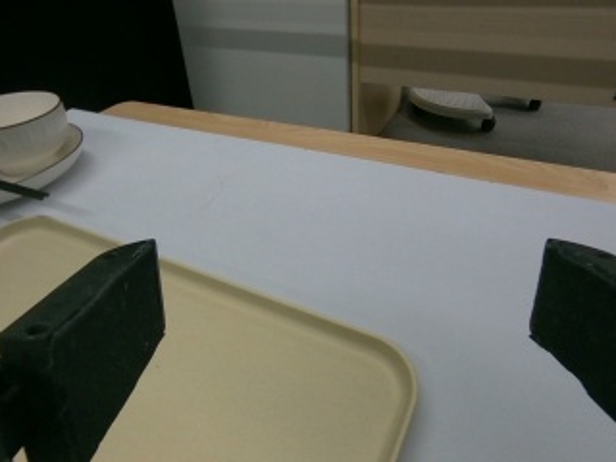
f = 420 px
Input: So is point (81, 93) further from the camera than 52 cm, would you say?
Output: Yes
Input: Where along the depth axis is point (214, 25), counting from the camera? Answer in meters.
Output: Roughly 1.492 m.
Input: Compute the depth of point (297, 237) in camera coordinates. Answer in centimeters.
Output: I'd say 34.8 cm.
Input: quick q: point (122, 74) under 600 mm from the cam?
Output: No
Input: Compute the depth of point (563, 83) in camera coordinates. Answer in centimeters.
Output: 117.5 cm.
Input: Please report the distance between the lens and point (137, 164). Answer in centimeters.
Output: Looks like 47.3 cm.
